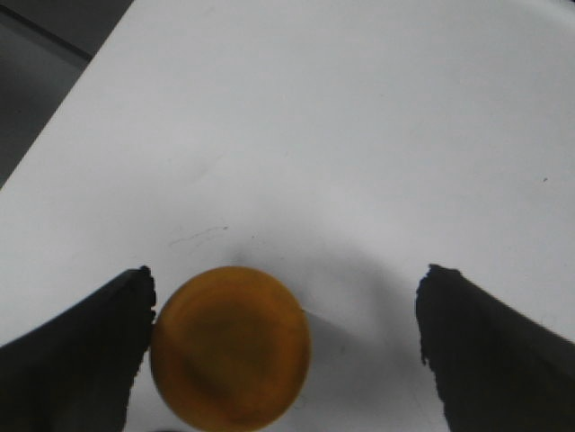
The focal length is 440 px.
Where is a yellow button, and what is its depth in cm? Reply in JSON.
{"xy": [230, 348], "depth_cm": 10.4}
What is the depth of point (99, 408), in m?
0.09
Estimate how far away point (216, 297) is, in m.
0.11
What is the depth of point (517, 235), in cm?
18.6
